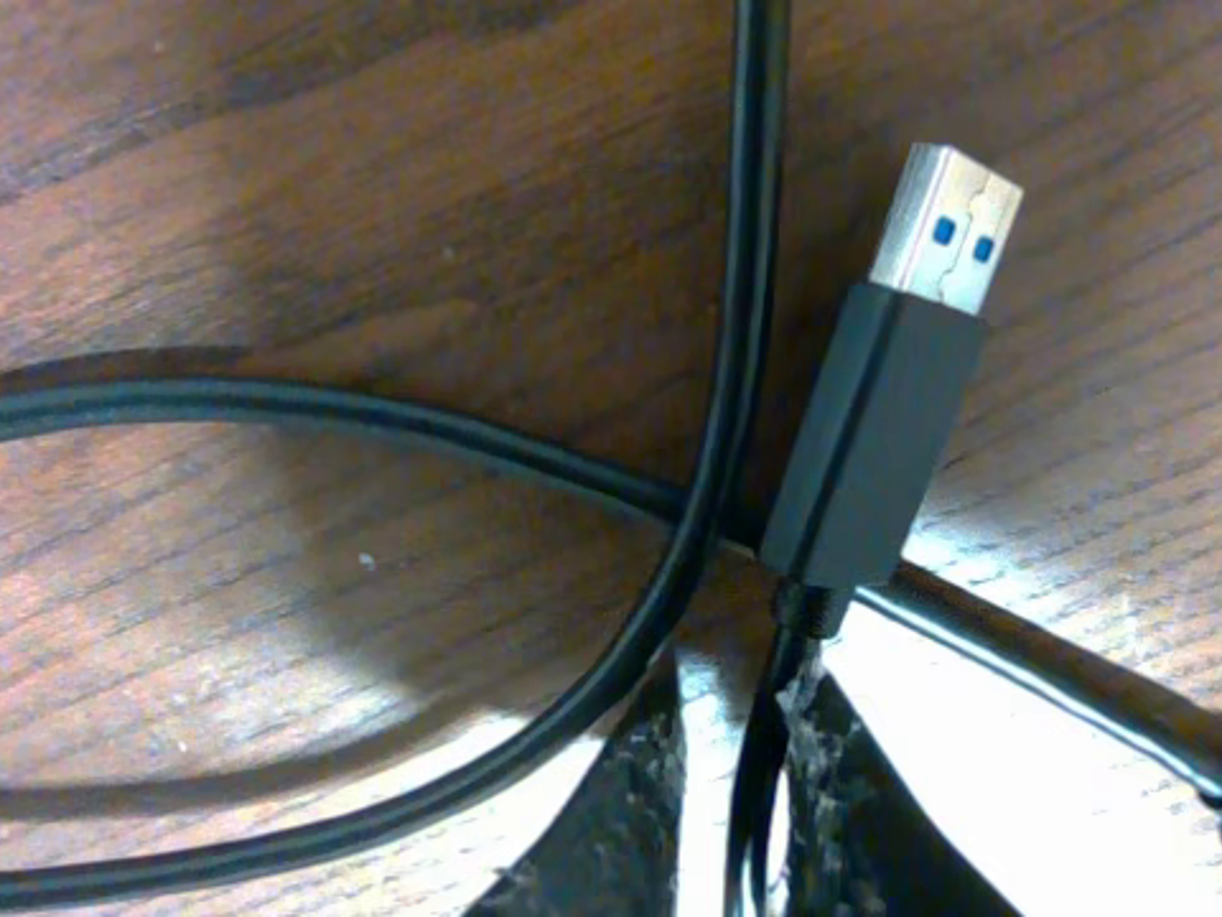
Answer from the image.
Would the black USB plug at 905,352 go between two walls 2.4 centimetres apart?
Yep
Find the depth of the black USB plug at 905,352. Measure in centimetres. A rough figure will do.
8
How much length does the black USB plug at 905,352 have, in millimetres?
41
